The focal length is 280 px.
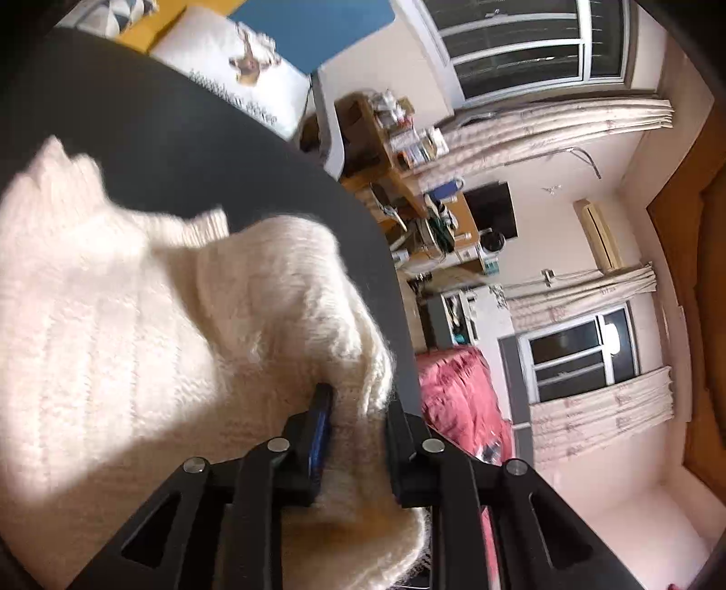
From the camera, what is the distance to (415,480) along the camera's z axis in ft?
0.22

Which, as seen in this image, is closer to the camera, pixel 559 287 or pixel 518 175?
pixel 518 175

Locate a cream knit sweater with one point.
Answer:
(136, 318)

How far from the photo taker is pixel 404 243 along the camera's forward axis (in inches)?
70.32

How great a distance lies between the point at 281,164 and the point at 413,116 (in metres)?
1.28

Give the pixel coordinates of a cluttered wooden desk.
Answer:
(408, 182)

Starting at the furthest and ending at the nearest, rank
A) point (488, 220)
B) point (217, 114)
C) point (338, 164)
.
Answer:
point (488, 220)
point (338, 164)
point (217, 114)

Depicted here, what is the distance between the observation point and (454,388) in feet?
3.35

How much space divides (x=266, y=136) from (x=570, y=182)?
287.0cm

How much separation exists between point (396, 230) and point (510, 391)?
213.9cm

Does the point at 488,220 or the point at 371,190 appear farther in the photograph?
the point at 488,220

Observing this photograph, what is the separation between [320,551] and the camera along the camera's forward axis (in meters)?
0.08

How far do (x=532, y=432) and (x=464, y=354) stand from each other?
164.5 centimetres

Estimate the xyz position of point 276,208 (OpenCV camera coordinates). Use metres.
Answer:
(-0.100, -0.133, 0.318)

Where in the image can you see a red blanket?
[458, 395]

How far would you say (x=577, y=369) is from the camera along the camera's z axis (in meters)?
2.27

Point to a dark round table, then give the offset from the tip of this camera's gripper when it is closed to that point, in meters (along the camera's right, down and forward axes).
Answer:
(182,150), offset (-0.174, -0.201, 0.071)

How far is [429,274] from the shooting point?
2.77 meters

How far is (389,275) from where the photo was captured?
0.61 m

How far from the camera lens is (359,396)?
4.25 inches

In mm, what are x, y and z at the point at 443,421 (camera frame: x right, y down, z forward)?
(294, 357, 867)
